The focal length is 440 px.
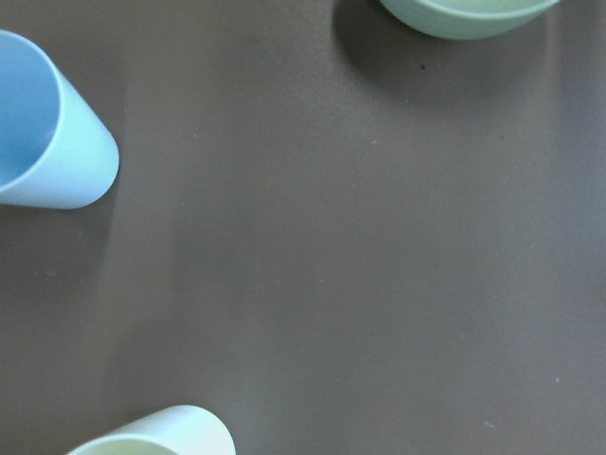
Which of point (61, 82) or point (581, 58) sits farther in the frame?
point (581, 58)

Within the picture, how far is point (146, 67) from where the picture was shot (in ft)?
0.906

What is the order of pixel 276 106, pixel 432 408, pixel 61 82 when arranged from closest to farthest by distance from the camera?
pixel 61 82 < pixel 432 408 < pixel 276 106

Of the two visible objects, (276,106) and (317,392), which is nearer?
(317,392)

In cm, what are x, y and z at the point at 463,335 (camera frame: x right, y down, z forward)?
(9.2, 6.3, 25.2)

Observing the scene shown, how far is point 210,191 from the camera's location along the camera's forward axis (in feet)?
0.868

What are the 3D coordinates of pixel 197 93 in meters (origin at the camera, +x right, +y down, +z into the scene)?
(-0.067, -0.083, 0.273)

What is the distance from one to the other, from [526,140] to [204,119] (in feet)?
0.650

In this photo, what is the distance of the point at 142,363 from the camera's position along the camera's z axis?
9.87 inches

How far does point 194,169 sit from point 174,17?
0.333 ft

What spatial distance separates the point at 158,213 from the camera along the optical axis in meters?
0.263

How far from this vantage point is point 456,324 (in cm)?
25.3

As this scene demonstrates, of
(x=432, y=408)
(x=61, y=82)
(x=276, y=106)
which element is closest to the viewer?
(x=61, y=82)

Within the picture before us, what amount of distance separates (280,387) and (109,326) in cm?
10.5

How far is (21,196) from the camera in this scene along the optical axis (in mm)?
194

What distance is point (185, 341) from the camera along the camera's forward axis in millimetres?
252

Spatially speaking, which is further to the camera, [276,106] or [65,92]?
[276,106]

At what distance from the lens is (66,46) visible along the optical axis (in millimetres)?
279

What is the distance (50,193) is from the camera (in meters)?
0.210

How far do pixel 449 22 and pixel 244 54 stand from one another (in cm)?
12.3

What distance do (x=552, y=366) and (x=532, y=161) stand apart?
120 mm

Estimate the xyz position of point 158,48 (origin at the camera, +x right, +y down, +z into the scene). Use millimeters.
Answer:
(-92, -112, 278)

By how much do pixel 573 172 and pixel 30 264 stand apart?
33.0 cm
